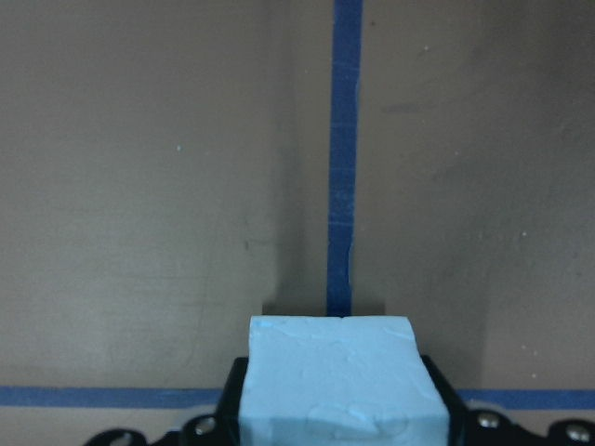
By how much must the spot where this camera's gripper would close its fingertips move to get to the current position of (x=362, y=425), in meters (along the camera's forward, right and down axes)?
(-0.042, 0.005, -0.002)

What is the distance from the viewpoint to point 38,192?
0.541 feet

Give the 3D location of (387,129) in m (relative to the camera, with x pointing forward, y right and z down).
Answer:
(0.160, 0.032, -0.035)

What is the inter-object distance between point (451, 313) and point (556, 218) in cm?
5.5

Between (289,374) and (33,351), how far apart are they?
11.7 cm

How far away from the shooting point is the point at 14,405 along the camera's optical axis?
0.186 m

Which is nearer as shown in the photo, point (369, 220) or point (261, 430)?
point (261, 430)

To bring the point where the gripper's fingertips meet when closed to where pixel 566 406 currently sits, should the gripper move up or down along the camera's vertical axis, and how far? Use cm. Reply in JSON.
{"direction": "down", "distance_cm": 2.2}

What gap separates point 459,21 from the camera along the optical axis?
0.496 ft

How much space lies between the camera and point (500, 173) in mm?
163

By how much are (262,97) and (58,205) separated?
89 millimetres

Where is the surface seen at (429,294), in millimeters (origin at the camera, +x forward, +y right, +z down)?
(174, 53, 29)

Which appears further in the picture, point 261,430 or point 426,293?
point 426,293

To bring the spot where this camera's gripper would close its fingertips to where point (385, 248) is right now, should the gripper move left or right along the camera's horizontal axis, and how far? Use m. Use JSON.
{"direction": "right", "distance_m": 0.022}

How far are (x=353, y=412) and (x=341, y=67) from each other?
0.114m

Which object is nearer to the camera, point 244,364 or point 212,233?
point 244,364

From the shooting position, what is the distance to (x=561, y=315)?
0.578ft

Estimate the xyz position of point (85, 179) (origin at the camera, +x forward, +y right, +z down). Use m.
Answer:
(0.164, -0.081, -0.016)

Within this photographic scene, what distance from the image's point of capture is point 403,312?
0.577 feet

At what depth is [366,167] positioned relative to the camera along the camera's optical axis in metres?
0.163

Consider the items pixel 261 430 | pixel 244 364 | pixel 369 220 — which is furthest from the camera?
pixel 369 220

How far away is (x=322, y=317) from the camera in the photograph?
0.578 ft

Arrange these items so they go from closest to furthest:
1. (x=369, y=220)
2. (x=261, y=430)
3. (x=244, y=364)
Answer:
(x=261, y=430) → (x=244, y=364) → (x=369, y=220)

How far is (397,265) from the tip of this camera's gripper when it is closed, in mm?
50

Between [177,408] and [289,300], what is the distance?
70 mm

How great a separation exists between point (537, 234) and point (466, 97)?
61 millimetres

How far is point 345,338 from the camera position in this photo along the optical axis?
0.151 meters
